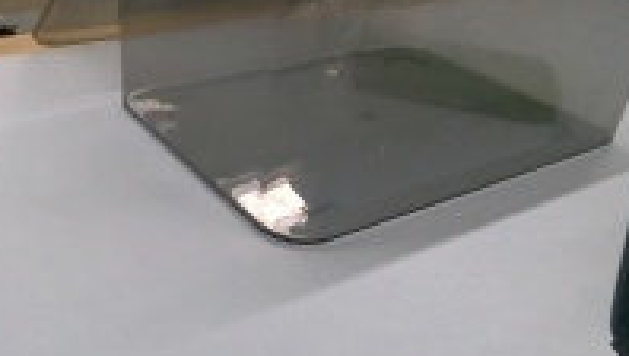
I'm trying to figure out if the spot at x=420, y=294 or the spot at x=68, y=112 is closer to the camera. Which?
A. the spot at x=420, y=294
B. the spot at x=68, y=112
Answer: A
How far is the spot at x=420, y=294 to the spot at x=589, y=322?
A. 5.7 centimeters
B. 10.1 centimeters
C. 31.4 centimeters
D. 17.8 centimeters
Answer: A
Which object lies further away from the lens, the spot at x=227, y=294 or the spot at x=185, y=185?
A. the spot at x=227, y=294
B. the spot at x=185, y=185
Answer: B
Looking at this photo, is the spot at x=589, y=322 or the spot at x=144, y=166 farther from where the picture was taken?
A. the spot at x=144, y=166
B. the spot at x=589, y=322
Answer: A
